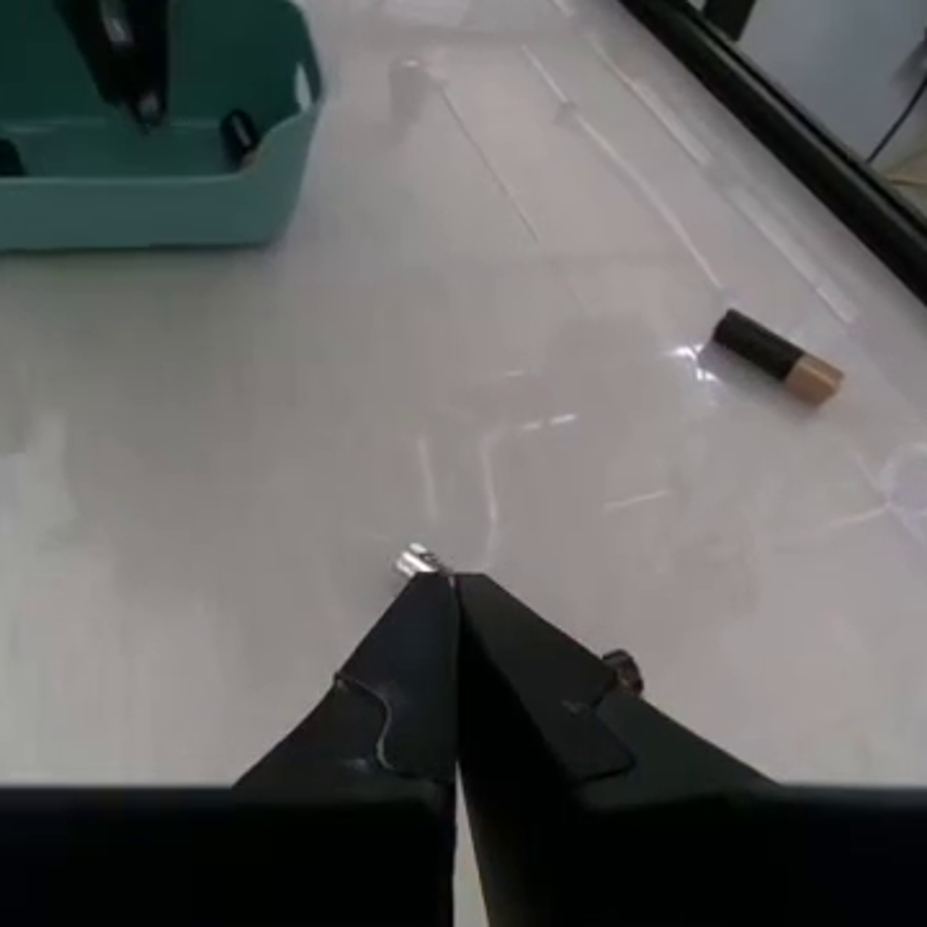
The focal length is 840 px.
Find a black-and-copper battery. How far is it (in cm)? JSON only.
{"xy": [804, 372], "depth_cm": 30.9}
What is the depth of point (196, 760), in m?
0.210
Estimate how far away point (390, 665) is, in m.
0.078
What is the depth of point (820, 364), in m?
0.310
